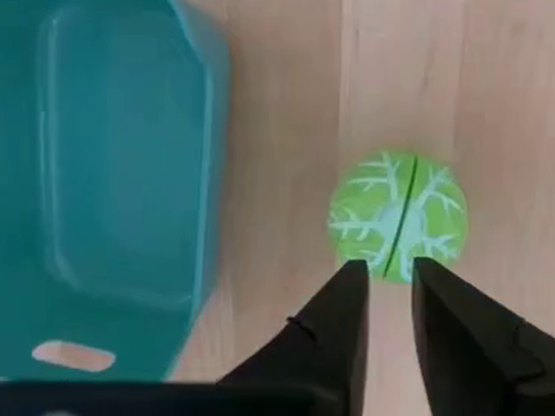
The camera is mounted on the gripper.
When the tupperware @ (x=49, y=146) is moved to the light green ball @ (x=399, y=214), does it go right or left in the photo?
Answer: right
To drag the tupperware @ (x=49, y=146) across to the light green ball @ (x=399, y=214), does it go up or down in the image?
Answer: down
Does 300 mm of forward motion undershoot the tupperware @ (x=49, y=146), in terms of where the gripper's fingertips end up?
Answer: no
